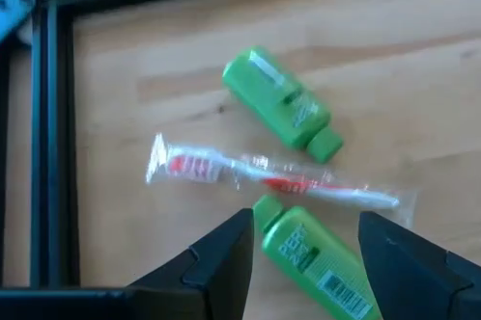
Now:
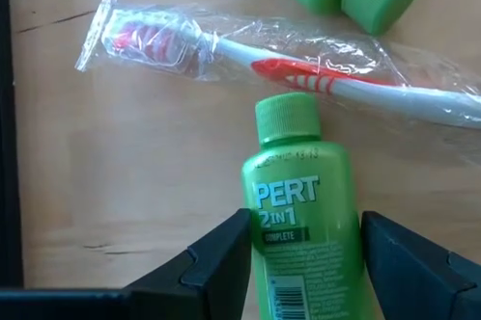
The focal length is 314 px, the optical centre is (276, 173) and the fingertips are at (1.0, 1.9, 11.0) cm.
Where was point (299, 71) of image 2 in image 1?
[288, 183]
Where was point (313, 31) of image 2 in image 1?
[291, 162]
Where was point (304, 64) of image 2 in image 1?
[289, 179]
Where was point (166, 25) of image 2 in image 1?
[207, 158]
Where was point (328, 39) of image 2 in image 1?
[301, 166]
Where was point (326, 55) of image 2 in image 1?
[301, 175]
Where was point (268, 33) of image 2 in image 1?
[268, 163]
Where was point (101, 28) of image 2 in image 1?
[159, 158]
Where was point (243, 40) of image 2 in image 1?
[254, 167]
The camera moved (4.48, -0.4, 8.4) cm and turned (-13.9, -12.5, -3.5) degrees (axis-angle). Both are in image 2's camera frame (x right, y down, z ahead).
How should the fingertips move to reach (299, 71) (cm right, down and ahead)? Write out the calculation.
Same point in image 1: (288, 183)
Lens distortion: small
Without the rotation = (288, 183) rotated by (13.9, 12.5, 3.5) degrees = (361, 108)
Disparity in x = 361 - 299 = 62 px
Pixels from centre = 361 - 276 = 85 px
Depth = (focal length * move right - pixels from centre * move ahead) / disparity = (314 * 4.48 - 85 * 8.4) / 62 = (1406.72 - 714) / 62 = 692.72 / 62 = 11.2 cm
Right of the camera = (x - centre x) * depth / focal length = (299 - 276) * 11.2 / 314 = 0.8 cm
Down from the camera = (y - centre y) * depth / focal length = (71 - 173) * 11.2 / 314 = -3.6 cm
From the fingertips = (right, down, depth) - fingertips = (0.8, -3.6, 11.2) - (1.0, 1.9, 11.0) = (-0.2, -5.5, 0.2) cm
Between the fingers? no
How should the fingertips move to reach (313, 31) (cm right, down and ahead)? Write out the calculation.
Same point in image 1: (291, 162)
Lens distortion: small
Without the rotation = (291, 162) rotated by (13.9, 12.5, 3.5) degrees = (367, 85)
Disparity in x = 367 - 313 = 54 px
Pixels from centre = 367 - 276 = 91 px
Depth = (focal length * move right - pixels from centre * move ahead) / disparity = (314 * 4.48 - 91 * 8.4) / 54 = (1406.72 - 764.4) / 54 = 642.32 / 54 = 11.9 cm
Right of the camera = (x - centre x) * depth / focal length = (313 - 276) * 11.9 / 314 = 1.4 cm
Down from the camera = (y - centre y) * depth / focal length = (31 - 173) * 11.9 / 314 = -5.4 cm
From the fingertips = (right, down, depth) - fingertips = (1.4, -5.4, 11.9) - (1.0, 1.9, 11.0) = (0.4, -7.3, 0.9) cm
Between the fingers? no
